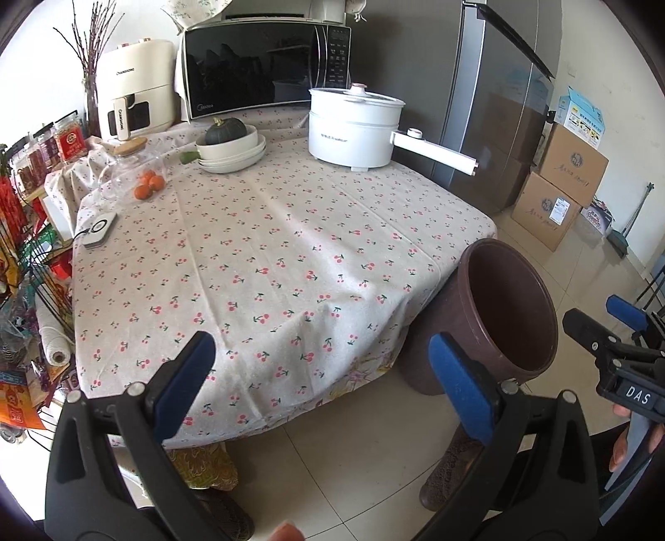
Q1. Now find how far the surface at (111, 302) is from the surface at (244, 96). Use cm. No need to be exact. Write numbers in words.
A1. Fifty-five centimetres.

Q2. Now find how far the surface at (441, 101) is from the surface at (114, 191). Use cm. No need to be exact. Write numbers in words.
A2. Ninety centimetres.

Q3. Now find how far the surface at (331, 266) is from the surface at (422, 244). Use cm. No need to be exact. Write numbers in words.
A3. Fifteen centimetres.

